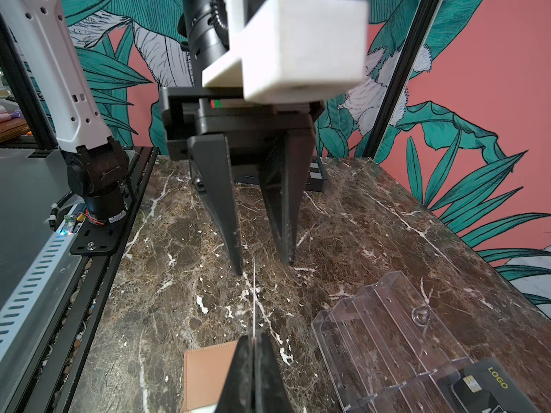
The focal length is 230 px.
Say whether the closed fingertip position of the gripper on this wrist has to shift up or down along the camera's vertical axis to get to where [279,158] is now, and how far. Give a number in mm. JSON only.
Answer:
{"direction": "up", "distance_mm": 82}

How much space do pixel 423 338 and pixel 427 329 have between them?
1.2cm

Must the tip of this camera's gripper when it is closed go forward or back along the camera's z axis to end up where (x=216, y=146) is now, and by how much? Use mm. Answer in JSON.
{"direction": "forward", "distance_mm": 34}

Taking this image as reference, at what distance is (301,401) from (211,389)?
0.350ft

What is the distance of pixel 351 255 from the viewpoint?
0.468m

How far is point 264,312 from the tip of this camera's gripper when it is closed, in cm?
27.0

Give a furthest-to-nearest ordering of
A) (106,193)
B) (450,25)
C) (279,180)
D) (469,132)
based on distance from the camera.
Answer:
(450,25)
(469,132)
(106,193)
(279,180)

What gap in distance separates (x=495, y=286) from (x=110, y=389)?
634mm

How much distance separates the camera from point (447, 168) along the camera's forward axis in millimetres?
629

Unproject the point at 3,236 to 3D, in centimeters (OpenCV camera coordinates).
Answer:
(-48.0, 4.9, 35.5)

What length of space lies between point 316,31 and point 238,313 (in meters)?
0.341

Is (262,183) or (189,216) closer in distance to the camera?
(262,183)

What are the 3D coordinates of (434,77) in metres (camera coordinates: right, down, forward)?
(0.409, -0.311, 0.660)

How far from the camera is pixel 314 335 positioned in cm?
33.4

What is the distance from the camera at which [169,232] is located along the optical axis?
17.07 inches

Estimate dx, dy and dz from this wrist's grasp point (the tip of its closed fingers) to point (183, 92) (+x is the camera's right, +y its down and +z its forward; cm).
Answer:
(-4.2, -11.2, 3.2)

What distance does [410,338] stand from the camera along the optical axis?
0.913ft

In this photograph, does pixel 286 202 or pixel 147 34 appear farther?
pixel 147 34

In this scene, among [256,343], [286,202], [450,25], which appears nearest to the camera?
[256,343]

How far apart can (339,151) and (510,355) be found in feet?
2.067

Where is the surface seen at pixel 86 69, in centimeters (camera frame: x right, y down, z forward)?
(-48.3, -32.7, 54.9)

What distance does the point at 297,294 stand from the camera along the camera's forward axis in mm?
381

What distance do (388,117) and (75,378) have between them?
3.061 ft

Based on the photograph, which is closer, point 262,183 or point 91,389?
point 262,183

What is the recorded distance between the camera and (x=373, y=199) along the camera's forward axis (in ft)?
2.086

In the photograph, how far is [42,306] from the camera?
11.23 inches

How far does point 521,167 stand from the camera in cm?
50.1
